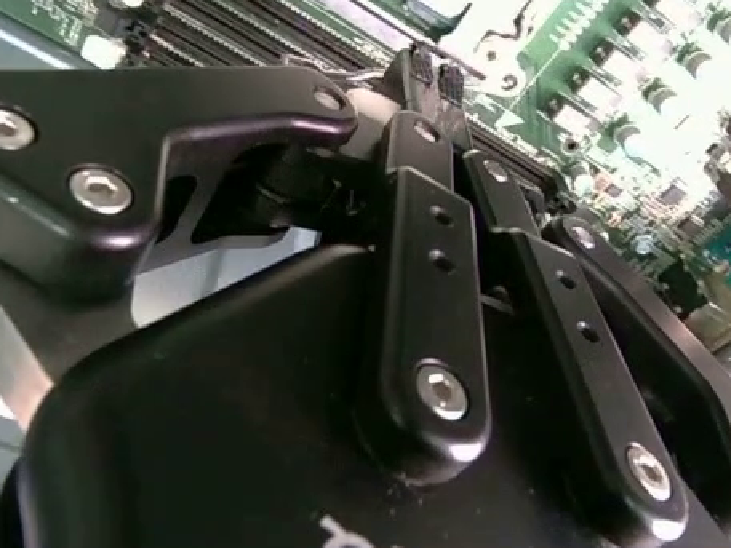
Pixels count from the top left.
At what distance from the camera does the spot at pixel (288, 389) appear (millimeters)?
72

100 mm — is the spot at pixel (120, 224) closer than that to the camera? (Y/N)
Y

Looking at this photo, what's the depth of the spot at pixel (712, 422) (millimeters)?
99

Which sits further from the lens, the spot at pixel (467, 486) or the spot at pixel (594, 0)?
spot at pixel (594, 0)

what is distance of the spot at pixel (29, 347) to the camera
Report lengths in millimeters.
70

